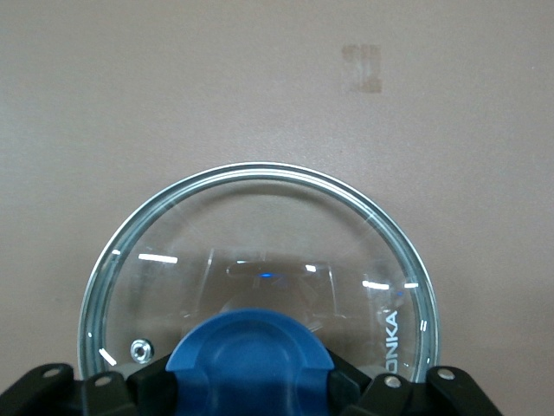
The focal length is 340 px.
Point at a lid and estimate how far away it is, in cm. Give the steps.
Pixel: (280, 237)
Edges: (93, 269), (426, 272)
Size in the image = sqrt((426 - 93)**2 + (272 - 269)**2) = 333 px
Real size ~ 17.0 cm
Distance from the camera = focal length * real size / size in the image = 340 * 17.0 / 333 = 17.4 cm
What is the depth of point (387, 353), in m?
0.181
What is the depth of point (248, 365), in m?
0.120
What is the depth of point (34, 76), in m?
0.196
